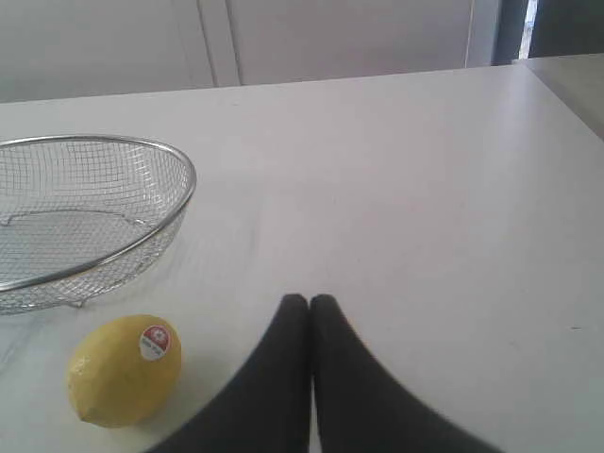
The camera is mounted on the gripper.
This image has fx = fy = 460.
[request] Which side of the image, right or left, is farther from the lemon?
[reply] Right.
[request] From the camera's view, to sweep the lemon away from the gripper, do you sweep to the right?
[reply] No.
